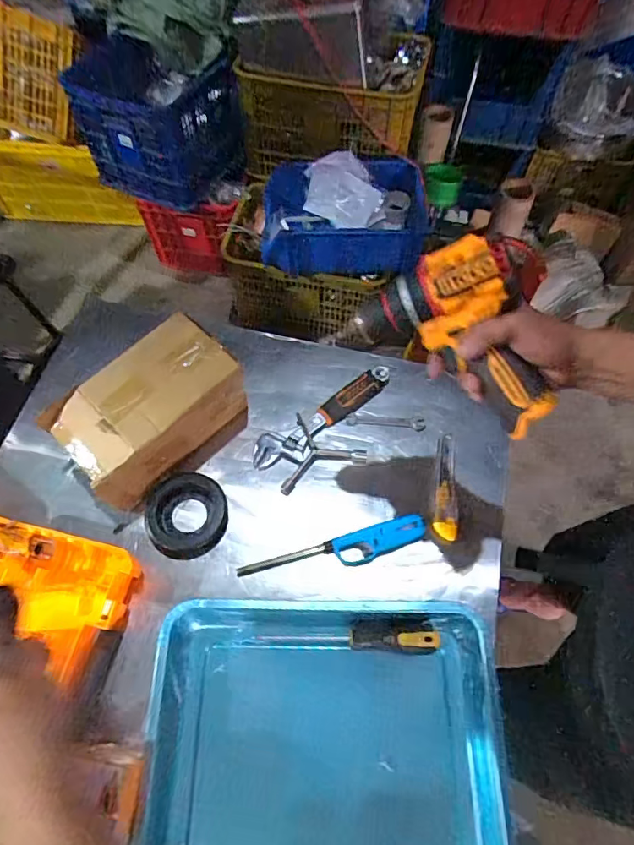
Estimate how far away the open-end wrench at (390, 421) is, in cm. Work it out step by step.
Edges: (347, 418), (426, 425)
Actual size across the line of sight ≈ 12.3 cm
Size in the image = √((426 - 347)² + (425 - 418)²) = 79 px
Focal length ≈ 490 px
Distance = focal length × actual size / size in the image = 490 × 12.3 / 79 = 76.3 cm
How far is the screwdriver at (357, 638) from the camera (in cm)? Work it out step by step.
Edges: (258, 636), (441, 640)
Actual size across the line of sight ≈ 22.7 cm
Size in the image = √((441 - 258)² + (640 - 636)²) = 183 px
Distance = focal length × actual size / size in the image = 490 × 22.7 / 183 = 60.8 cm
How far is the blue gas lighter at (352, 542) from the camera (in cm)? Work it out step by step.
Edges: (238, 577), (423, 519)
Actual size across the line of sight ≈ 26.1 cm
Size in the image = √((423 - 238)² + (577 - 519)²) = 194 px
Distance = focal length × actual size / size in the image = 490 × 26.1 / 194 = 65.9 cm
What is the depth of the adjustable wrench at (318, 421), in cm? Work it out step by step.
Edges: (252, 464), (389, 380)
Actual size across the line of sight ≈ 24.6 cm
Size in the image = √((389 - 252)² + (464 - 380)²) = 161 px
Distance = focal length × actual size / size in the image = 490 × 24.6 / 161 = 74.9 cm
